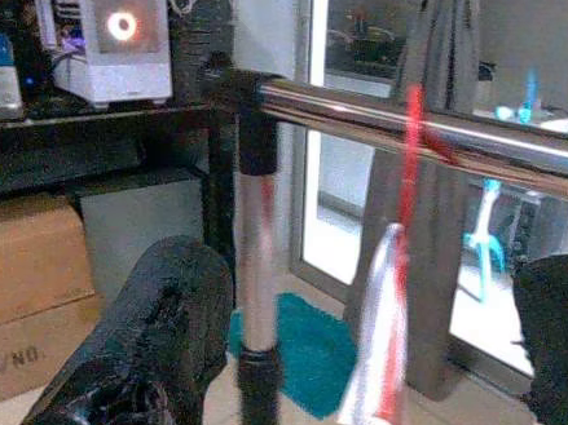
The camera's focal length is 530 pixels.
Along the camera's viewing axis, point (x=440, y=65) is 112 centimeters out.
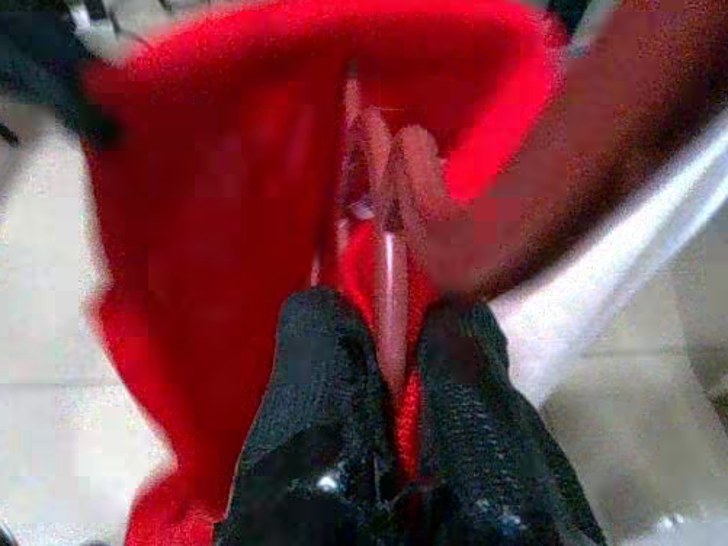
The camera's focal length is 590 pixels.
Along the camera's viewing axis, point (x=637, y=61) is 6 centimeters out.
